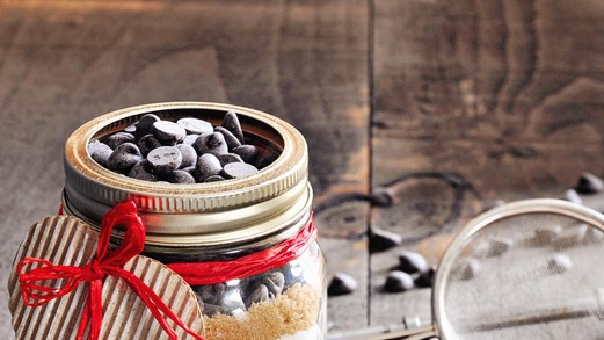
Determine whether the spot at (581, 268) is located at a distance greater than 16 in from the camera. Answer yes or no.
yes
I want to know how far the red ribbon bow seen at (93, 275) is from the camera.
49.4 cm or so.
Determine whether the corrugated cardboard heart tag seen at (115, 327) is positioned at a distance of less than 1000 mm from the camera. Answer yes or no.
yes
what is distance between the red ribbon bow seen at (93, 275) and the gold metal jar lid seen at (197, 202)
The distance is about 3.8 cm.
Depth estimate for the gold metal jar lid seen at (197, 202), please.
Looks like 48.6 cm.
